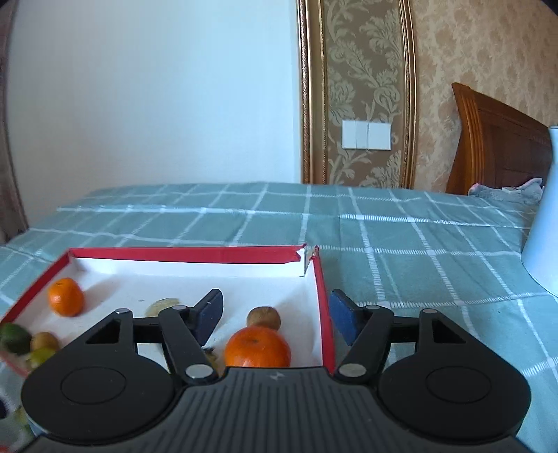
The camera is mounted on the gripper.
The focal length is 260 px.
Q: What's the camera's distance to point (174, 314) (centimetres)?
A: 8.7 cm
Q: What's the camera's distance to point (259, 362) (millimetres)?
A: 149 mm
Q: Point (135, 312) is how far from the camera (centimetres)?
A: 22.1 cm
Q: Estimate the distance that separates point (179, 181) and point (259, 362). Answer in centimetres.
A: 79.6 cm
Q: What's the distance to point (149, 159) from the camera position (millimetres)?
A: 787 mm
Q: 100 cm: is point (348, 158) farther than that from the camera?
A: nope
